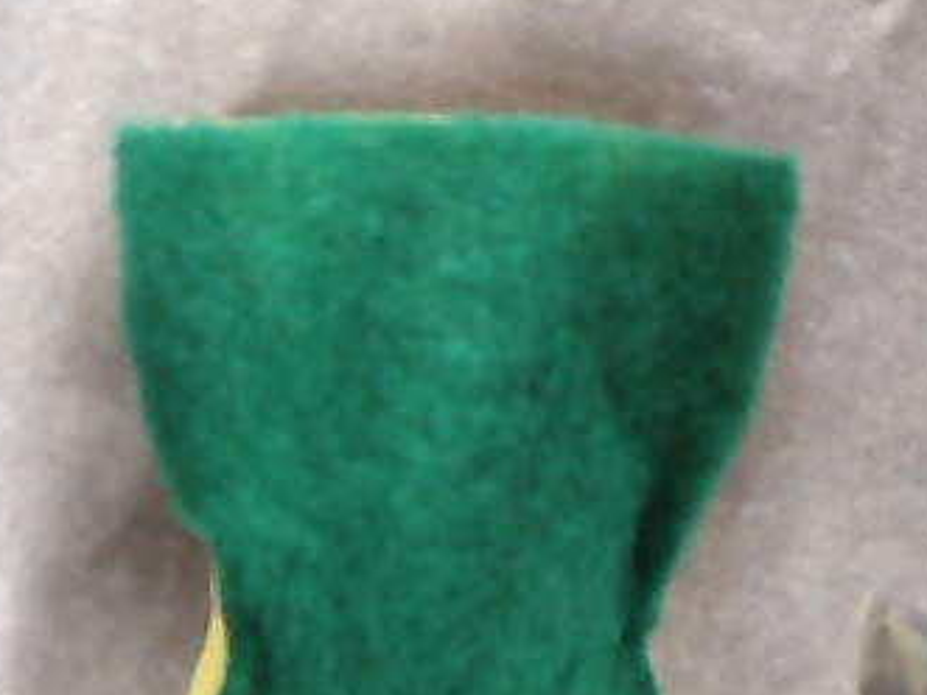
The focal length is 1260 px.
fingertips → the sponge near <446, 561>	1.5 centimeters.
